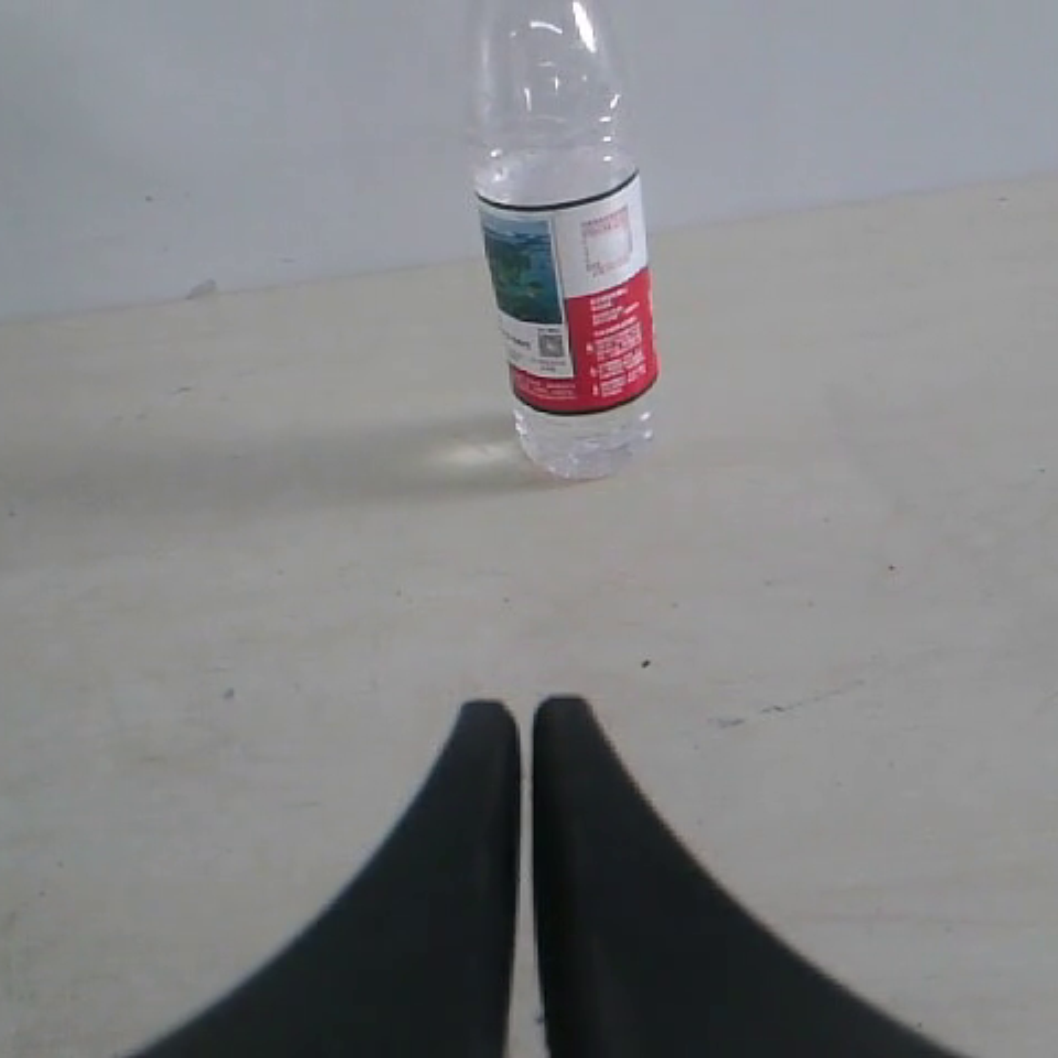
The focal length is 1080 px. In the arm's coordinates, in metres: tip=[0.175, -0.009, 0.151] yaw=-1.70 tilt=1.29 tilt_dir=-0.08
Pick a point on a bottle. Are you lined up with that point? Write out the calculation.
Bottle: at (556, 166)
Going straight down, the gripper lands: below the picture
Gap right in the picture ≈ 0.006 m
Gap up in the picture ≈ 0.306 m
Picture right, in the arm's axes = (cos(yaw), sin(yaw)) = (cos(-1.70), sin(-1.70)) = (-0.129, -0.992)
Picture up, in the arm's axes = (-sin(yaw), cos(yaw)) = (0.992, -0.129)
Move = gap right × picture right + gap up × picture up = 0.006 × (-0.129, -0.992) + 0.306 × (0.992, -0.129) = (0.303, -0.045) m
Target = tip + move = (0.175, -0.009) + (0.303, -0.045) = (0.478, -0.054) m
Distance to move = √(0.303² + (-0.045)²) = 0.306 m
Lined up (within 0.02 m)? 0.306 ≥ 0.02, so no
